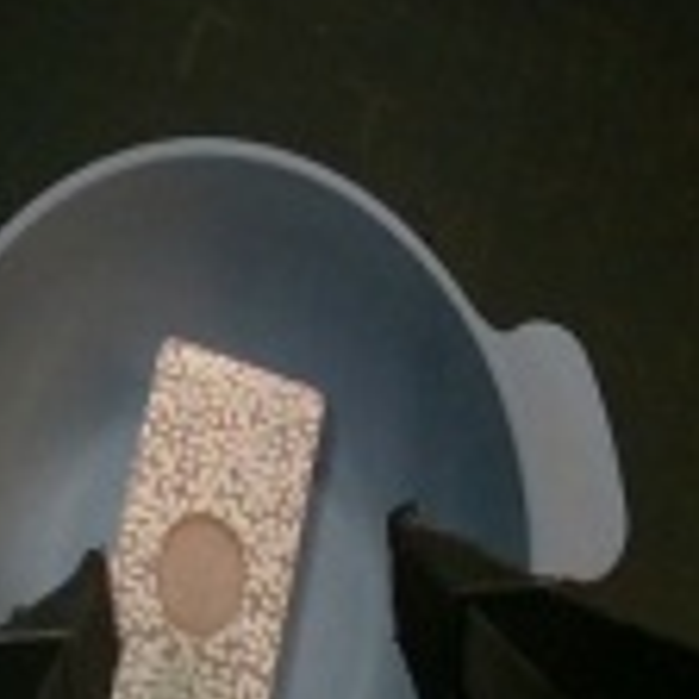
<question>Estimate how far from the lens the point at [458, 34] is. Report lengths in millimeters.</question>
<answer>312</answer>
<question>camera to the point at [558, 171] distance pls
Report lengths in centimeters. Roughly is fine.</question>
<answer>30</answer>
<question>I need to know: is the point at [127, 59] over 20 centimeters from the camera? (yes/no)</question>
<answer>Yes.</answer>
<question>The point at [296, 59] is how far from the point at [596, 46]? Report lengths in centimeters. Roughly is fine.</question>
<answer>9</answer>
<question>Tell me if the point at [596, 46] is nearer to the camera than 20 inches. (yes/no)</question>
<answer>Yes.</answer>
